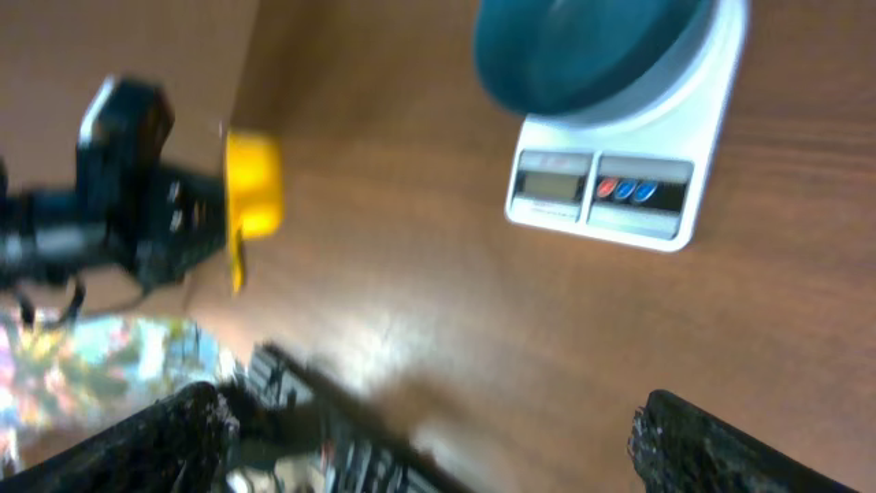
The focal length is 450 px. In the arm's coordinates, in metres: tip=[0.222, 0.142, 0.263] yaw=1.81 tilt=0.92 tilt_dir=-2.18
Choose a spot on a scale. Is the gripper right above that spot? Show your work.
Scale: at (612, 158)
Spot straight below the gripper: (702, 365)
Gap right in the image ~ -0.041 m
Gap up in the image ~ 0.153 m
Image right, in the arm's axes = (cos(yaw), sin(yaw)) = (cos(1.81), sin(1.81)) = (-0.237, 0.972)
Image up, in the arm's axes = (-sin(yaw), cos(yaw)) = (-0.972, -0.237)
Move = gap right * image right + gap up * image up = -0.041 * (-0.237, 0.972) + 0.153 * (-0.972, -0.237) = (-0.139, -0.076) m
Target = tip + move = (0.222, 0.142) + (-0.139, -0.076) = (0.083, 0.066) m
Length of the move = sqrt((-0.139)**2 + (-0.076)**2) = 0.158 m
Lined up (within 0.02 m)? 0.158 >= 0.02, so no
